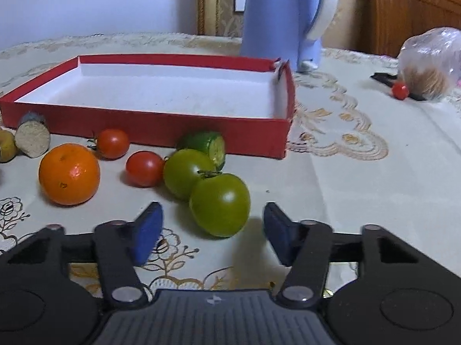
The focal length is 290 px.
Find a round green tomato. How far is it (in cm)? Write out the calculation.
Pixel: (219, 203)
Endpoints: (219, 174), (219, 237)
Apparent size = 237 - 174 = 63 px
Physical size ≈ 3.5 cm
Depth = focal length · physical size / apparent size = 290 · 3.5 / 63 = 16.1 cm
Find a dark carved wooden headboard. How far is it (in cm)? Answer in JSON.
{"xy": [407, 3], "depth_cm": 86.8}
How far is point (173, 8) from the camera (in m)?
1.018
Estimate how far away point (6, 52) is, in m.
0.693
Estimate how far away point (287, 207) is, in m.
0.183
